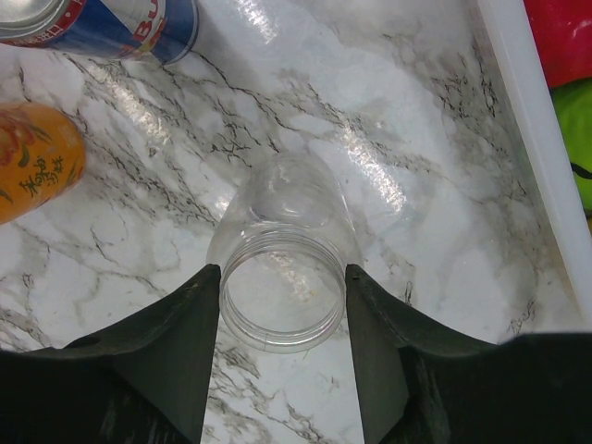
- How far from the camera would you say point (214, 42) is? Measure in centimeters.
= 22.4
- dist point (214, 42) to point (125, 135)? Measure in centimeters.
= 8.6
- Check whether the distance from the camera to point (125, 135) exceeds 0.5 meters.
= Nope.
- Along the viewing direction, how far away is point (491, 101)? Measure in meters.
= 0.237
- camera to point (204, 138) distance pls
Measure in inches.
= 9.7
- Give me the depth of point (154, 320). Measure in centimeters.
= 8.9
